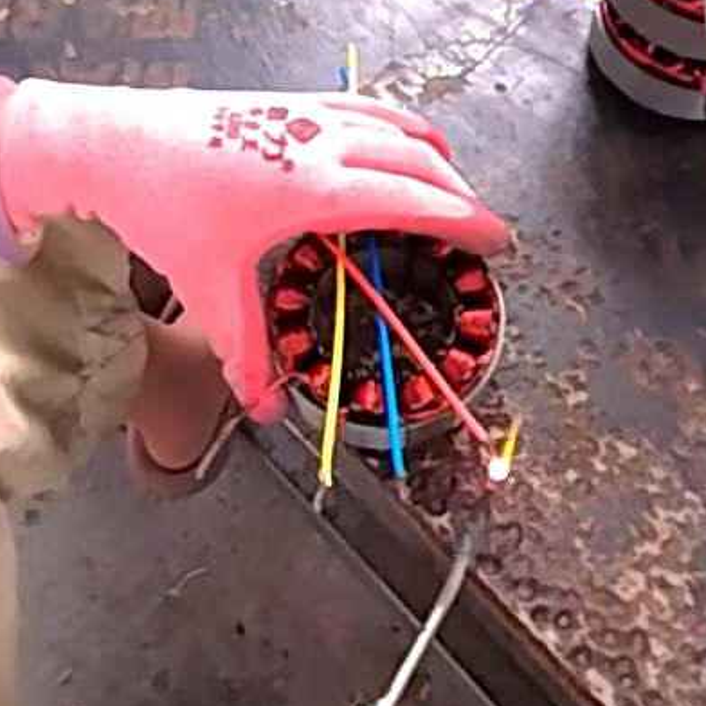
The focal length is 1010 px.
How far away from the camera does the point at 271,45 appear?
46.7 centimetres

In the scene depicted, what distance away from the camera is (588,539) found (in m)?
0.378

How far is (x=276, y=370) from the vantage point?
0.375 meters

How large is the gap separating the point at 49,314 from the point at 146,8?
162 millimetres

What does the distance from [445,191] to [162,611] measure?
2.196 feet

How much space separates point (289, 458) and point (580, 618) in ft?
1.527

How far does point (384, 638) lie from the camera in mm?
912

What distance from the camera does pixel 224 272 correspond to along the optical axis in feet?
1.178

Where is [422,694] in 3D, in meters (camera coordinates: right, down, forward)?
(0.054, 0.265, 0.884)

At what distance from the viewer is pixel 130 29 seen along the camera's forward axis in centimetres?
47.4

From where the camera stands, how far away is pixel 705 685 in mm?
360

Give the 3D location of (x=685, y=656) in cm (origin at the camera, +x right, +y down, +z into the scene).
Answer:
(10.9, 9.6, 36.3)

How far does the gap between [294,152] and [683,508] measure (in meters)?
0.189

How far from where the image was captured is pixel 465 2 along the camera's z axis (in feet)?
1.554

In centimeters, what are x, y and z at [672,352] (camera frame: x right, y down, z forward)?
(12.4, -0.3, 40.3)

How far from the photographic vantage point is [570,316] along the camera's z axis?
411 mm
